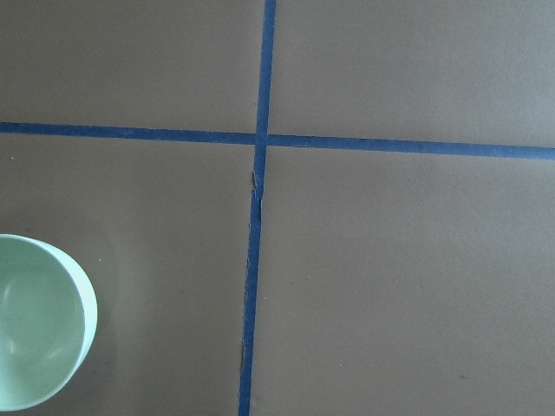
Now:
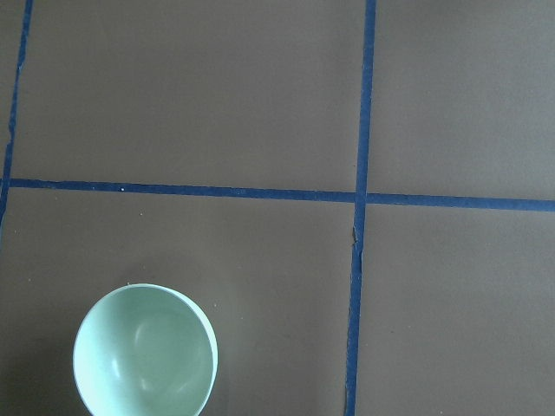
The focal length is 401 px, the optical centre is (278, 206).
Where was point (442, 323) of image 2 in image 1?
[344, 273]
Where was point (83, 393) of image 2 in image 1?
out of view
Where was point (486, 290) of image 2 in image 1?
[389, 238]
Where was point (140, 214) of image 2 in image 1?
[11, 158]
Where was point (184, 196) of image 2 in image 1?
[62, 136]
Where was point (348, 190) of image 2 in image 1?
[247, 131]
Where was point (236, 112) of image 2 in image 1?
[122, 39]
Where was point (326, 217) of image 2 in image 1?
[223, 160]
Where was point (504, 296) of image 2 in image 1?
[406, 244]
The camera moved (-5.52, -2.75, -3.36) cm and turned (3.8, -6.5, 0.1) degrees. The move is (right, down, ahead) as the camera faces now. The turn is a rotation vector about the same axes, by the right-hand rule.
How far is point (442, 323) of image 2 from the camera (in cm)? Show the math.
In image 1: (344, 273)
Lens distortion: small
With the camera's turn undone = (344, 273) rotated by (-3.8, 6.5, -0.1) degrees = (393, 303)
Shift in x = 393 - 442 = -49 px
Pixels from centre = 393 - 278 = 115 px
Depth = (focal length * move right - pixels from centre * move ahead) / shift = (401 * (-5.52) - 115 * (-3.36)) / (-49) = (-2213.52 - (-386.4)) / (-49) = -1827.12 / (-49) = 37.3 cm
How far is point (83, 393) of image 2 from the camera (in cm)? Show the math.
In image 1: out of view, so can't triangulate
Depth by eye: about 36.1 cm
